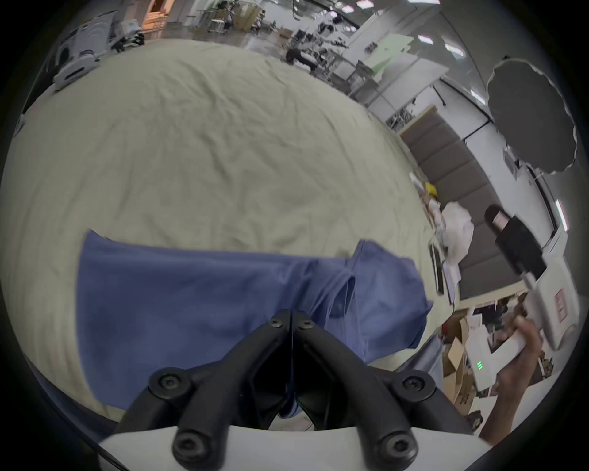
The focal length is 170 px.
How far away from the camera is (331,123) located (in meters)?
0.39

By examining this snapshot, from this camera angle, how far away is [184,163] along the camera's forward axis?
0.16 meters

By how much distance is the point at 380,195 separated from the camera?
0.35m

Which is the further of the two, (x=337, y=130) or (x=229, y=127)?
(x=337, y=130)

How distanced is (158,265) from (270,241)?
0.11m

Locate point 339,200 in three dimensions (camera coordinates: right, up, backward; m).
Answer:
(0.070, 0.055, -0.262)

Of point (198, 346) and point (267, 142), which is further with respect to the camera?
point (267, 142)

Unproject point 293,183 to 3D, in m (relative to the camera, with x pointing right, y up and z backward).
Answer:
(-0.002, 0.069, -0.225)

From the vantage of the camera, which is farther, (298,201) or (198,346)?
(298,201)

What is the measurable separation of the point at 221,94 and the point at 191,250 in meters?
0.30

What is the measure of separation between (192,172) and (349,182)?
256 mm

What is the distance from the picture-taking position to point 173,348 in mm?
93

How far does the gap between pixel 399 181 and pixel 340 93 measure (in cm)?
60.9

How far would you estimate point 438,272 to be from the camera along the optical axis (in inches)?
16.41

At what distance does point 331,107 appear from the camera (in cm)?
47.0

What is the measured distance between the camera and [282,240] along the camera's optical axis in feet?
0.60

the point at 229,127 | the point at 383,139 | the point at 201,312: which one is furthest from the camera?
the point at 383,139

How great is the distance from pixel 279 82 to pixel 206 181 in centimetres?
45.1

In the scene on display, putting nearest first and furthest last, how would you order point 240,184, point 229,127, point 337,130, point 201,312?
1. point 201,312
2. point 240,184
3. point 229,127
4. point 337,130

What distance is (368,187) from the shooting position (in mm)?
336

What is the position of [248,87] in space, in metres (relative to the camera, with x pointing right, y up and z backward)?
(-0.103, 0.333, -0.289)

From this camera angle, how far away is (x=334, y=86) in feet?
9.38

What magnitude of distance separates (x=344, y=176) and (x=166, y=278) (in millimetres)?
305
